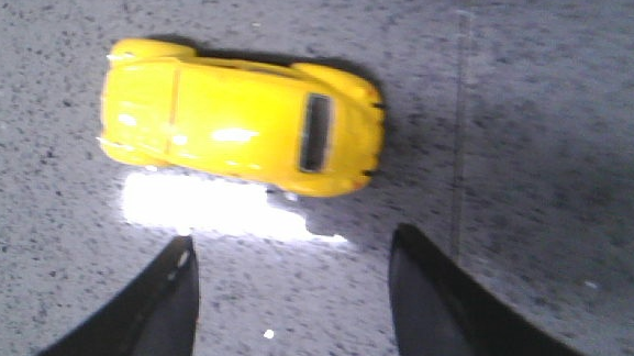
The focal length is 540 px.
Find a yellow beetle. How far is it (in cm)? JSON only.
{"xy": [242, 118], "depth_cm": 18.0}
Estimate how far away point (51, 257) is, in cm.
23.1
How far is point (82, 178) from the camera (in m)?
0.23
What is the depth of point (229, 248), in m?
0.22
